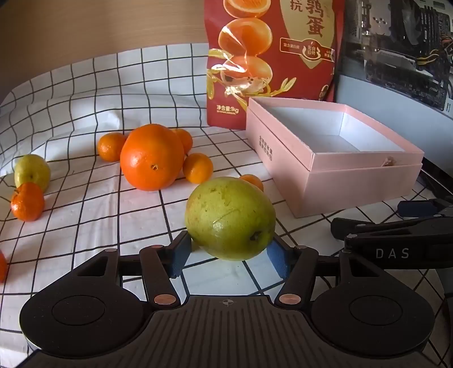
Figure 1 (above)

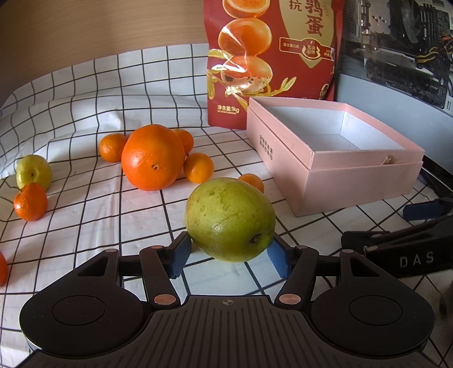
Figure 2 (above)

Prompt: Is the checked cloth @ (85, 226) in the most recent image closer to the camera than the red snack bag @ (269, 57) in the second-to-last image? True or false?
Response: true

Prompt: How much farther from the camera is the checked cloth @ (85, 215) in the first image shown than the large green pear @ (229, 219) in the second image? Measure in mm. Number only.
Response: 73

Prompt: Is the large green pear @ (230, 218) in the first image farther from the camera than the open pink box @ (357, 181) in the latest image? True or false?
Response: false

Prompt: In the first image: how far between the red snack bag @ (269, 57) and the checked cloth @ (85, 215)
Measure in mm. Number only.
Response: 338

